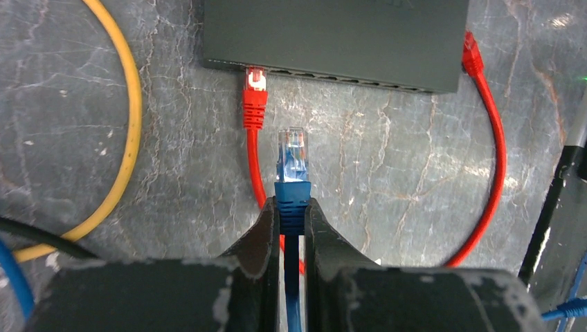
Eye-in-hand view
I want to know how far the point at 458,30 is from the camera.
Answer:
roughly 18.9 centimetres
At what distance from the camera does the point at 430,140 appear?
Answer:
roughly 22.3 centimetres
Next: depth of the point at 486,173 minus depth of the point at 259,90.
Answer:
roughly 7.9 centimetres
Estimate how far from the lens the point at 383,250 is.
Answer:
roughly 22.4 centimetres
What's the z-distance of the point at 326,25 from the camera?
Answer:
roughly 16.3 centimetres
